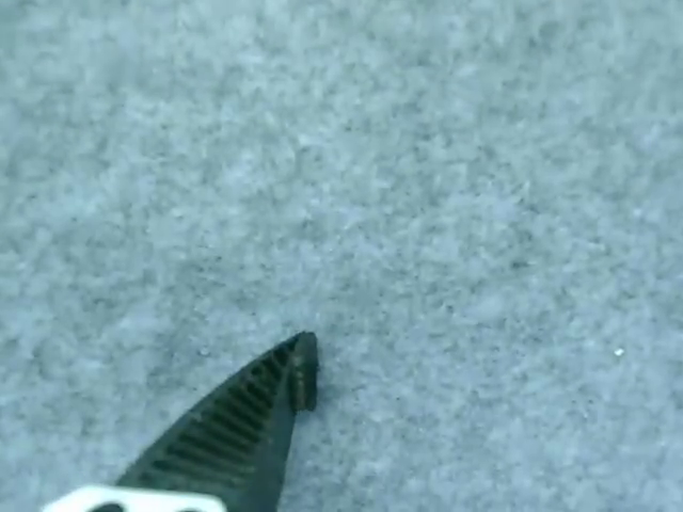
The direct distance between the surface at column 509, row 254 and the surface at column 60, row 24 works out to 11.9cm.
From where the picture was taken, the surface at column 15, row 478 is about 11.6cm away.
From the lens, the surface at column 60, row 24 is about 11.1cm away.
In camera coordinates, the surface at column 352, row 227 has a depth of 11.6cm.
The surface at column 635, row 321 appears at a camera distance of 11.9cm.
